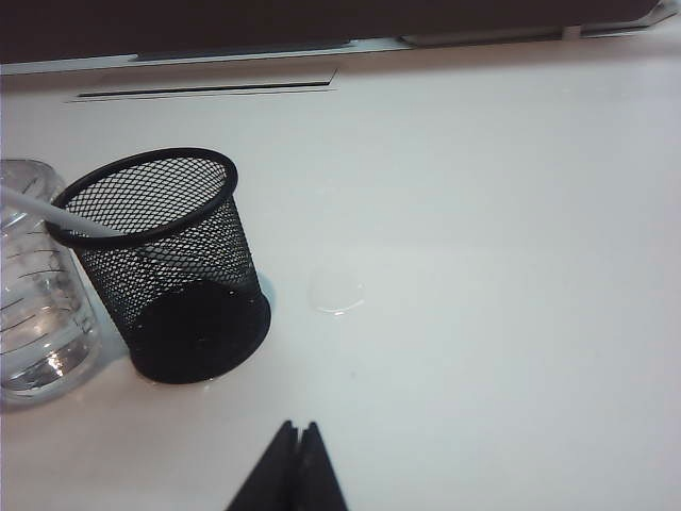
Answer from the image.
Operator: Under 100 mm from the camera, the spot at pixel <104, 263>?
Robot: Nope
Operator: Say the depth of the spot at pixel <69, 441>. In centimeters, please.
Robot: 24.1 cm, roughly.
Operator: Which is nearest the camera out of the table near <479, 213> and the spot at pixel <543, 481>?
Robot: The nearer one is the spot at pixel <543, 481>.
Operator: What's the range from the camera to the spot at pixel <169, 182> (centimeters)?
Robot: It's roughly 27.4 cm from the lens.
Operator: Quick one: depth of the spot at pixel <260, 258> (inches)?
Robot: Its depth is about 13.7 in.
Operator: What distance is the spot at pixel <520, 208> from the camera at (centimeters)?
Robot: Roughly 36.5 cm.
